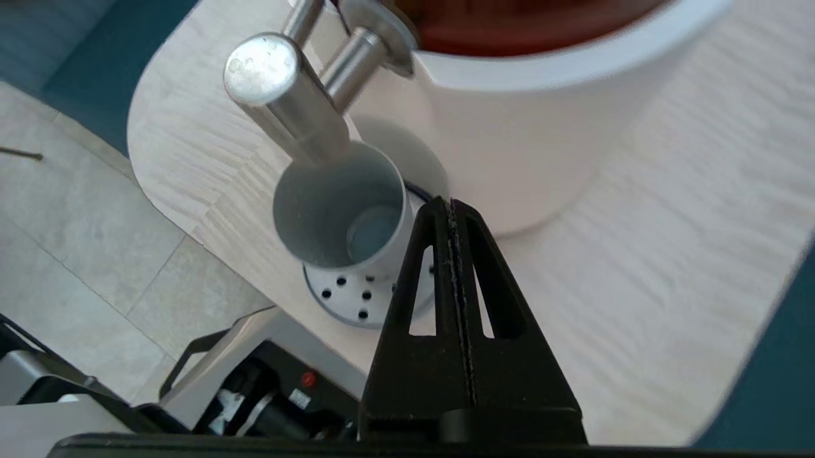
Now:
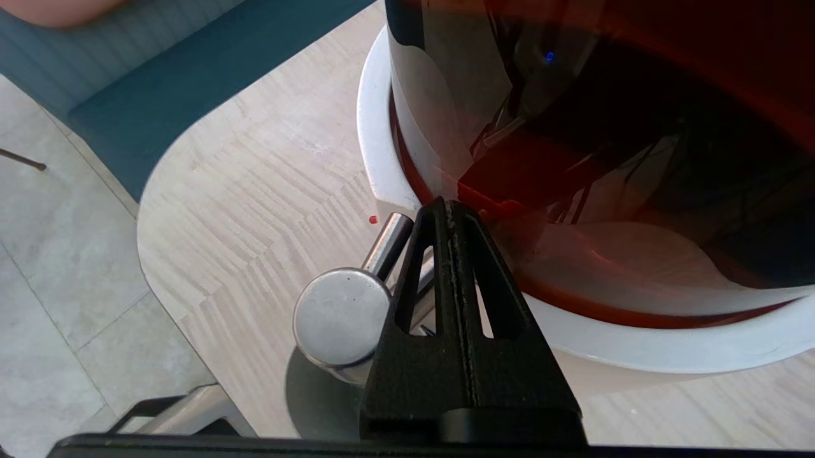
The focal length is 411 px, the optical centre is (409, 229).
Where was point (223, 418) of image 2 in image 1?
[267, 340]
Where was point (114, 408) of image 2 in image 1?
[173, 356]
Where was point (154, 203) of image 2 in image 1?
[140, 137]
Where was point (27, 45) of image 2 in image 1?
out of view
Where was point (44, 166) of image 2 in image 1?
[41, 156]
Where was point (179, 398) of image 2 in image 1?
[225, 332]
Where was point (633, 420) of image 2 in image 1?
[608, 230]
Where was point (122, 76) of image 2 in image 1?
[80, 39]
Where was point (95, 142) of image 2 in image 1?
[76, 111]
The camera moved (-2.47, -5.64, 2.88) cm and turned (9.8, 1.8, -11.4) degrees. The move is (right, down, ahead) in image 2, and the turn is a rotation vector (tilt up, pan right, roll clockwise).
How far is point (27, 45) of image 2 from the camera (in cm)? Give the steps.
Same point in image 1: out of view, so can't triangulate
Depth ≈ 79.9 cm
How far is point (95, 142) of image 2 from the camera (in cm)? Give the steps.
Same point in image 1: (76, 111)
Lens distortion: small
Without the rotation = (76, 111) rotated by (-9.8, -1.8, 11.4) degrees = (93, 119)
Disparity in y = 119 - 142 = -23 px
Pixels from centre = 119 - 229 = -110 px
Depth = (focal length × move down - pixels from centre × move ahead) / disparity = (411 × (-5.64) - (-110) × 2.88) / (-23) = (-2318.04 - (-316.8)) / (-23) = -2001.24 / (-23) = 87.0 cm
